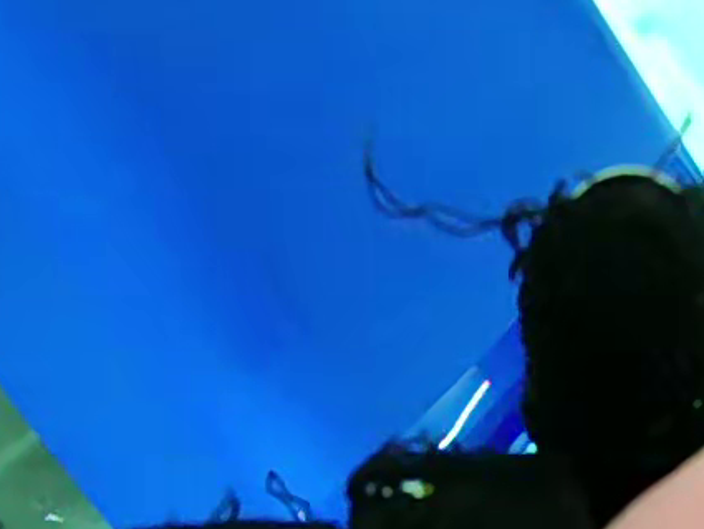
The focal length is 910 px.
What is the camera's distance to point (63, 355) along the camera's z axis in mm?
273

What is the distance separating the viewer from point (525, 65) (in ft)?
0.931

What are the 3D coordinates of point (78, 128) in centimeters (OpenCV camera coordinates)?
(-5.9, -2.9, 22.1)

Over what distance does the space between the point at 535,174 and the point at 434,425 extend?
87 millimetres

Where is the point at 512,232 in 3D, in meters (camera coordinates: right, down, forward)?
(0.048, -0.009, 0.264)

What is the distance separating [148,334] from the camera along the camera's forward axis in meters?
0.229

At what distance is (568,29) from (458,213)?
0.088 m

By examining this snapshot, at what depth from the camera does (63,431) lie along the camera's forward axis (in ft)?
1.044

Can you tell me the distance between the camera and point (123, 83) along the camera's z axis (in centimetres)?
22.1

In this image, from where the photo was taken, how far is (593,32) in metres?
0.308

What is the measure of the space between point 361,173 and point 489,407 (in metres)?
0.071

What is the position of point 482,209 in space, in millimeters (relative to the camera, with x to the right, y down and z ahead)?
(38, -15, 260)

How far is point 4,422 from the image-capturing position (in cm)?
44.8

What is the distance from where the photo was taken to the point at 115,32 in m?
0.221

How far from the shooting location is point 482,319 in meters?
0.250

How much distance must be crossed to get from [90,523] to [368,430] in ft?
0.869

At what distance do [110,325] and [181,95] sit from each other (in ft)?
0.193
